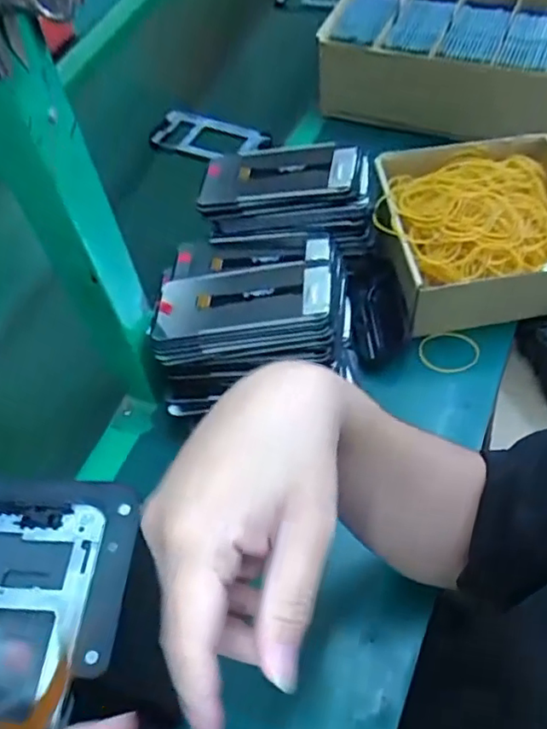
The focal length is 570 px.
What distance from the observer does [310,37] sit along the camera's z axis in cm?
111.8

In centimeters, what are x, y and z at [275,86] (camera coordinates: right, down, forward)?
(0.9, -45.8, 116.7)

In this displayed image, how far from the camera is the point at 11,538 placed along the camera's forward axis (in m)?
0.298

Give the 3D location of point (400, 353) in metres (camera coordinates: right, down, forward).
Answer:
(0.127, -0.004, 0.585)

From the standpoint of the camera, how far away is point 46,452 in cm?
94.1

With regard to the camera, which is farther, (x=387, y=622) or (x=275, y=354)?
(x=275, y=354)

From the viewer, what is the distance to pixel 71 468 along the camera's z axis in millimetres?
966

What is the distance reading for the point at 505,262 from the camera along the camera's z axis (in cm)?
57.9

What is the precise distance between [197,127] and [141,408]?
489 mm

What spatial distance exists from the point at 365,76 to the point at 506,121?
7.19 inches

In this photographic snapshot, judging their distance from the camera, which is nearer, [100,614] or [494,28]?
[100,614]

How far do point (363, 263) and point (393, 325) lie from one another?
86mm

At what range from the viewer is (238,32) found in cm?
109.1

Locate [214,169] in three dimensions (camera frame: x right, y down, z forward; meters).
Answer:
(-0.058, -0.183, 0.657)

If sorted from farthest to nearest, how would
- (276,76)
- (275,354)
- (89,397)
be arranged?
(276,76) → (89,397) → (275,354)

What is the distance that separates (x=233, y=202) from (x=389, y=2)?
0.425 metres

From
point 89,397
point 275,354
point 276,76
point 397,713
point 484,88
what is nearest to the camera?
point 397,713

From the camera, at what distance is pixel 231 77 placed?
3.727 ft

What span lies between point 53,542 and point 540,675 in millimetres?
278

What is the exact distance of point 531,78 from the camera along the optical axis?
0.732 metres

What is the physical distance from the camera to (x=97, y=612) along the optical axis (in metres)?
0.263

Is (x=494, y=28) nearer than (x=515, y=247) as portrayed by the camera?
No

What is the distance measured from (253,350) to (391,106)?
46.1 cm
